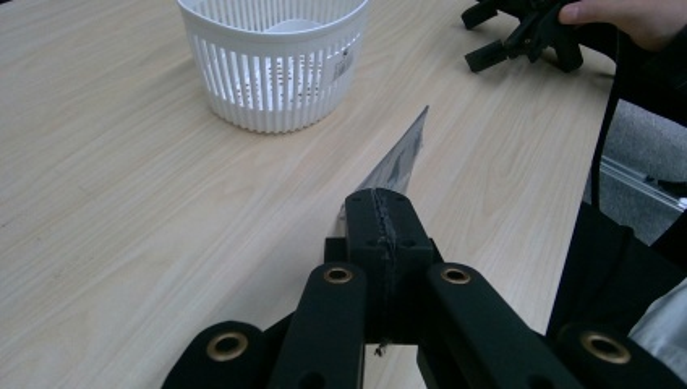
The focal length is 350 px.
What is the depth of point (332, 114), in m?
0.340
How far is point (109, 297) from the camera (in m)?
0.219
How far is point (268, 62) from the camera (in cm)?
24.5
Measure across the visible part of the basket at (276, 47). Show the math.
True size ≈ 12.4 cm
Edges: (198, 66), (352, 66)
Size in pixels = 352 - 198 = 154 px
